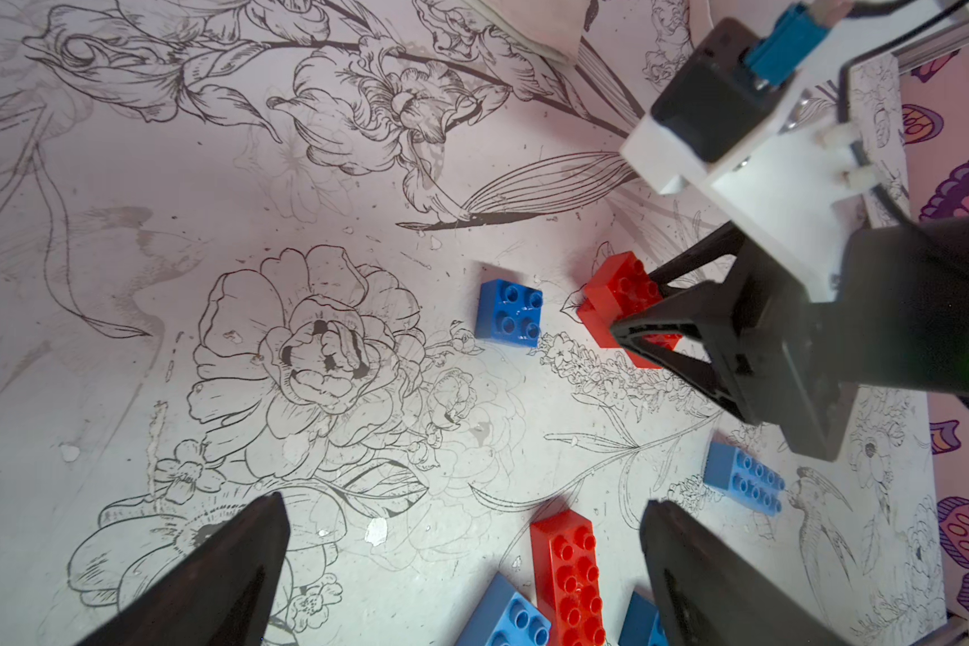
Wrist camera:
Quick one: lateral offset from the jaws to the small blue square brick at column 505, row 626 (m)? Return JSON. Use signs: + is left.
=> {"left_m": -0.020}
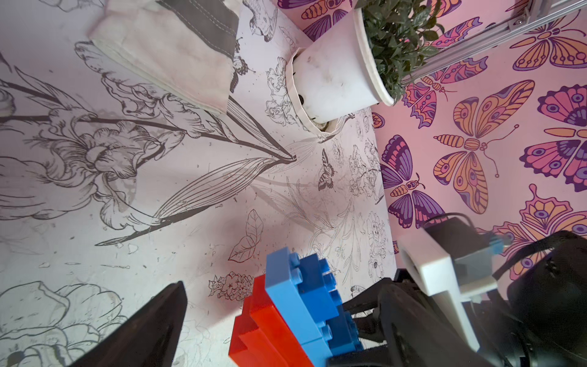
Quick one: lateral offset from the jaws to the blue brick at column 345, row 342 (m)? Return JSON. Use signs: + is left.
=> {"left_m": -0.051}
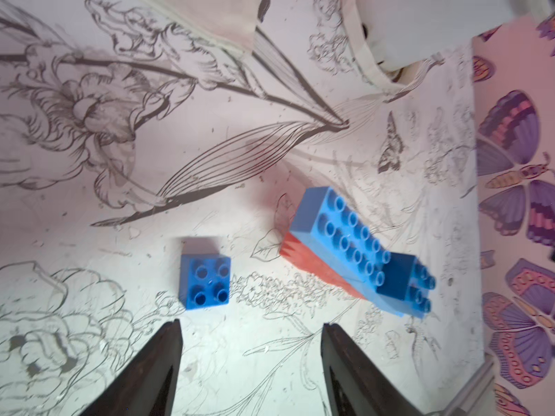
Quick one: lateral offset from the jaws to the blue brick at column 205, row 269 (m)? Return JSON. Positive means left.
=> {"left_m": 0.033}
